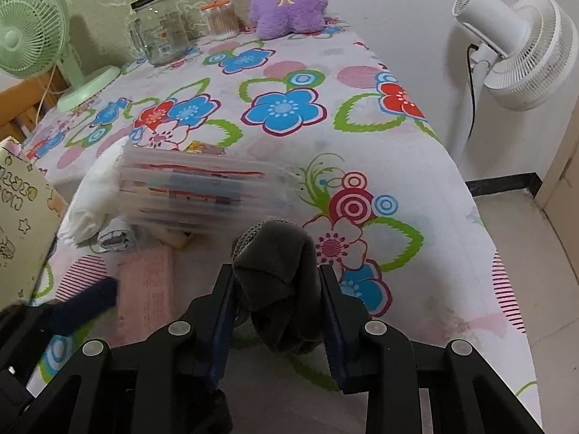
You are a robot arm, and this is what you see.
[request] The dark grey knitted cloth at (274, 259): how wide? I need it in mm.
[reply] The dark grey knitted cloth at (274, 259) is approximately 27 mm in width.
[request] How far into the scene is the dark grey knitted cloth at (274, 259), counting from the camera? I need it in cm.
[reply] The camera sees the dark grey knitted cloth at (274, 259) at a depth of 9.8 cm.
